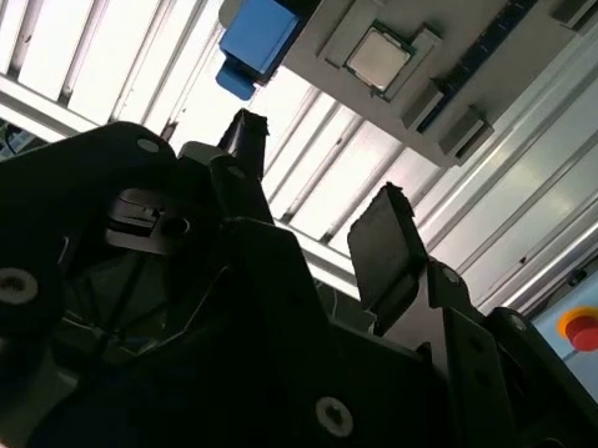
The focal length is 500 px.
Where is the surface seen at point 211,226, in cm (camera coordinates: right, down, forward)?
(-1.8, 0.0, 10.1)

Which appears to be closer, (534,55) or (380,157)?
(534,55)

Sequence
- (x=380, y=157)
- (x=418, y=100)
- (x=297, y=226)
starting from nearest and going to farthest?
(x=418, y=100) → (x=380, y=157) → (x=297, y=226)

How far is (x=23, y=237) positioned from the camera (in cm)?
7.1

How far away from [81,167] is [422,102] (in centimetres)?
29.1

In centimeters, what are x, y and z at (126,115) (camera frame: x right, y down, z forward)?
(-13.4, -8.4, 37.7)

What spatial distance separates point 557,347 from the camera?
0.443 m

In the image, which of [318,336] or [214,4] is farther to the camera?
[214,4]

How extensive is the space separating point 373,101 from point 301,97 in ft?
0.176

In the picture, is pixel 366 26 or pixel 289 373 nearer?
pixel 289 373

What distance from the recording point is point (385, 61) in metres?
0.331

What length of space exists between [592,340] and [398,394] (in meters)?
0.402

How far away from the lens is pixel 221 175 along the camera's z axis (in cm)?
10.8

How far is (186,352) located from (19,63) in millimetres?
375

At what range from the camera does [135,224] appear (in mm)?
97

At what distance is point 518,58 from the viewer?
1.103 feet

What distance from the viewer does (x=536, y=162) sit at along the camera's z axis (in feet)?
1.279

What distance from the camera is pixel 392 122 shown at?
36.4cm

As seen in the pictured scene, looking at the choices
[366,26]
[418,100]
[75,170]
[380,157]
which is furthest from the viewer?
[380,157]

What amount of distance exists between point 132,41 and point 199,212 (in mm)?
295

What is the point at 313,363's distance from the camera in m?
0.071

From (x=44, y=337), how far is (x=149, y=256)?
41 millimetres

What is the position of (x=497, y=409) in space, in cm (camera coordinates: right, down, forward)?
(3.2, 3.0, 8.1)
